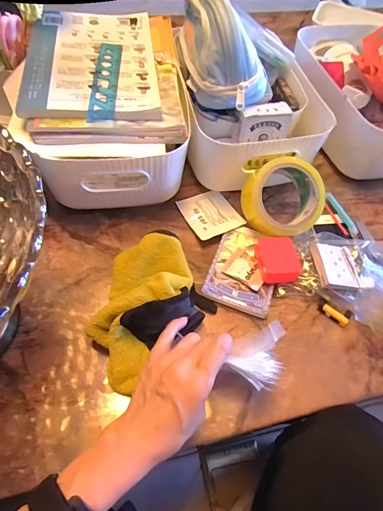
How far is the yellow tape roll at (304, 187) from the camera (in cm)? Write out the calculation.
Endpoints: (240, 196), (325, 195)
True size: about 11.6 cm
Size in the image = sqrt((325 - 240)^2 + (196 - 195)^2) = 85 px
Focal length: about 340 px
Distance from the camera = focal length * true size / size in the image = 340 * 11.6 / 85 = 46.4 cm
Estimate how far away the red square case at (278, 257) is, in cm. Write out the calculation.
Endpoints: (277, 237), (277, 284)
True size: about 6.0 cm
Size in the image = 284 - 237 = 47 px
Distance from the camera = focal length * true size / size in the image = 340 * 6.0 / 47 = 43.4 cm
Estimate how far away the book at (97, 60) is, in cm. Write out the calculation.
Endpoints: (21, 77), (157, 77)
True size: about 18.5 cm
Size in the image = 157 - 21 = 136 px
Distance from the camera = focal length * true size / size in the image = 340 * 18.5 / 136 = 46.2 cm
